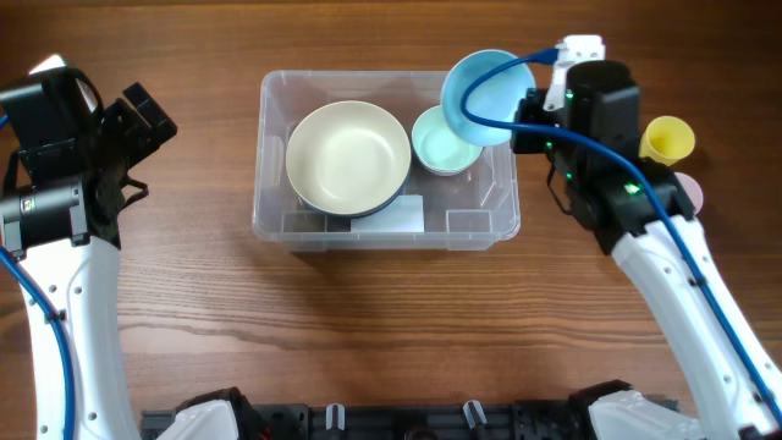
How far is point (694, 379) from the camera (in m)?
0.45
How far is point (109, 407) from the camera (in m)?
0.40
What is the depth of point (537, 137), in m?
0.64
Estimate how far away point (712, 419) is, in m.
0.42
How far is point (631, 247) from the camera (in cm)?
47.7
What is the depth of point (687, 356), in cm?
44.9
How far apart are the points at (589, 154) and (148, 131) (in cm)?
45.6
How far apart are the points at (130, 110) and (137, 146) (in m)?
0.04
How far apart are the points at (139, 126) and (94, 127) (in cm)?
9.2
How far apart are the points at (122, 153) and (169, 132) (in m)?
0.07
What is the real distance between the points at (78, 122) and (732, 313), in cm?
56.8
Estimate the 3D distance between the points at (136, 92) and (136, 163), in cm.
7.7
